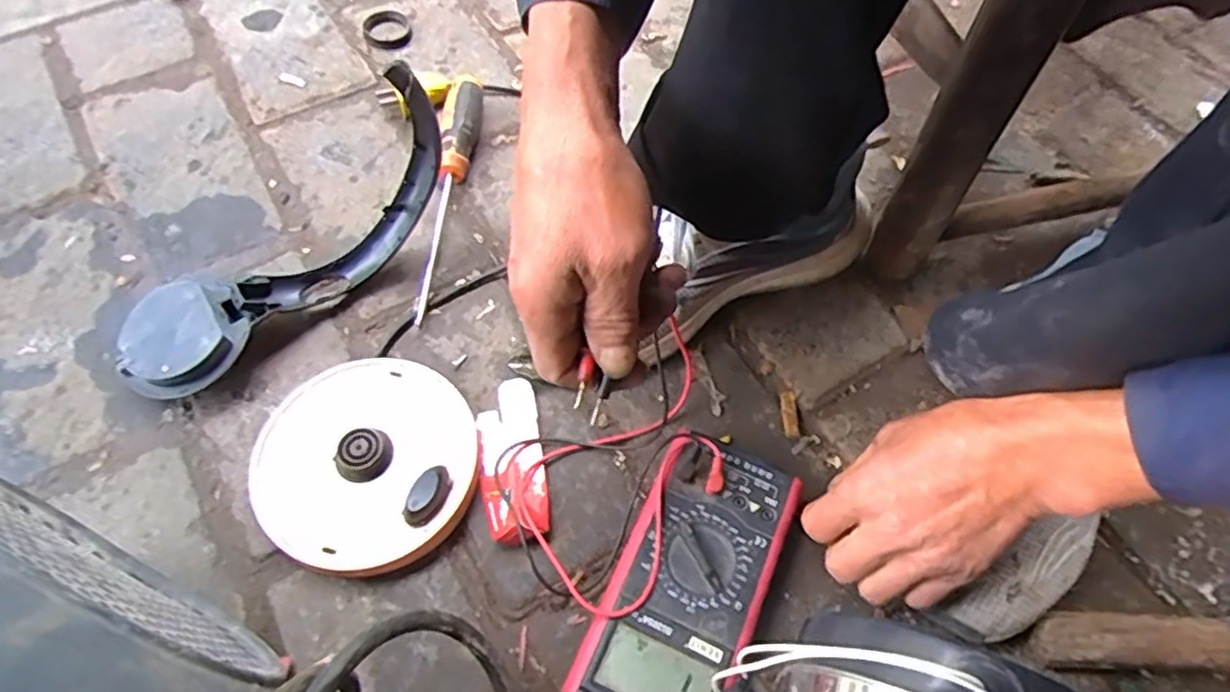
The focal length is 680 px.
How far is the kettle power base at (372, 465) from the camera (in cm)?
45.0
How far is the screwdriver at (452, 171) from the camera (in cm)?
56.5
